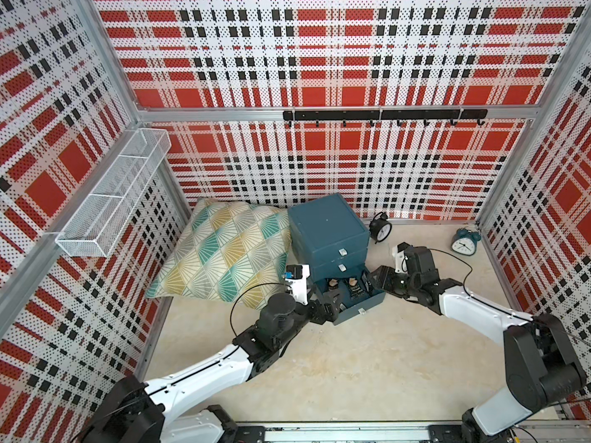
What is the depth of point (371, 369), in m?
0.87
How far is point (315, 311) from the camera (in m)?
0.70
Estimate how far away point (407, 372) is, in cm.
86.4
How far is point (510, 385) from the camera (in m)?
0.50
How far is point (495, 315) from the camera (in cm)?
53.1
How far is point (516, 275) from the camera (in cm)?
107.5
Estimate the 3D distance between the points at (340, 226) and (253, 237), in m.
0.28
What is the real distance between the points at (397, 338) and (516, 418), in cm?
41.1
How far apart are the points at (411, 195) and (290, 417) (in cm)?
88.7
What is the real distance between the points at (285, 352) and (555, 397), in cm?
49.3
